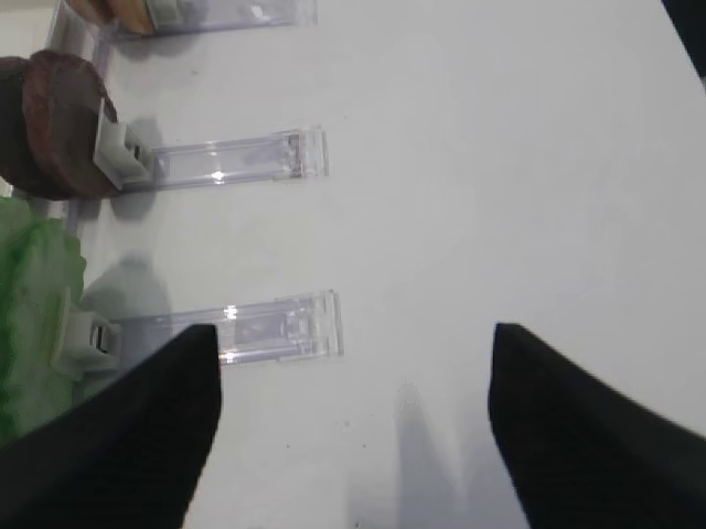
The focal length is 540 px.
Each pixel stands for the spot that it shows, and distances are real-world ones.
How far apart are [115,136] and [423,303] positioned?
8.49 inches

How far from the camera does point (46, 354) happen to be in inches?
10.13

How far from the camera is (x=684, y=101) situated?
0.38 m

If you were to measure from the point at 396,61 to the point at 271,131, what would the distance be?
0.364ft

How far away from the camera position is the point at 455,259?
334mm

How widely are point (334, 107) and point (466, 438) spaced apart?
0.791 feet

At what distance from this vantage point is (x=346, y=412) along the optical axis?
0.30 m

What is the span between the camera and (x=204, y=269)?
340 mm

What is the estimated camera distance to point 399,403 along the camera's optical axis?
0.975 feet

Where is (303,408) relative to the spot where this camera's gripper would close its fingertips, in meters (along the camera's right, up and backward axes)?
(-0.028, -0.064, -0.176)

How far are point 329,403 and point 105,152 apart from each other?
20.5 centimetres

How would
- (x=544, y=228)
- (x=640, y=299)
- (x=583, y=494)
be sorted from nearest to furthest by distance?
(x=583, y=494), (x=640, y=299), (x=544, y=228)

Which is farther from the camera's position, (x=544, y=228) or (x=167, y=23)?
(x=167, y=23)

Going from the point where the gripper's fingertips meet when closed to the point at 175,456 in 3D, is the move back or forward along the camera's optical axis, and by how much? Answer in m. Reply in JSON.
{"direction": "back", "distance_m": 0.027}

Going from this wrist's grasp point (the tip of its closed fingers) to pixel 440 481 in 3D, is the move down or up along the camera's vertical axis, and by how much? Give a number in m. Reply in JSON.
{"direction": "down", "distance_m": 0.095}

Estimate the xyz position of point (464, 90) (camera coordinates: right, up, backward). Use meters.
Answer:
(0.079, 0.114, -0.394)

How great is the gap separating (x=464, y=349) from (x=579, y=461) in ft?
0.76

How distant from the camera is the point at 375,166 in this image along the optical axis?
14.48 inches

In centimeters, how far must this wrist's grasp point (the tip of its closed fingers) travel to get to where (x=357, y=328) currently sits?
19.6

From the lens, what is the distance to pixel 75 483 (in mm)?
62

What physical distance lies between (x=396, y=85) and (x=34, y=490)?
0.38 m

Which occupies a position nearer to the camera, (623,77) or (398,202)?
(398,202)

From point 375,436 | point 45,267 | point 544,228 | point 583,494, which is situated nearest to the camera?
point 583,494

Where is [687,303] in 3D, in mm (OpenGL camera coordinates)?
(192, -32, -314)

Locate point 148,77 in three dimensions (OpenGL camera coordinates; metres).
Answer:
(-0.159, 0.131, -0.416)

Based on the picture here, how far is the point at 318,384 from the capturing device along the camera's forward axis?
0.30 metres
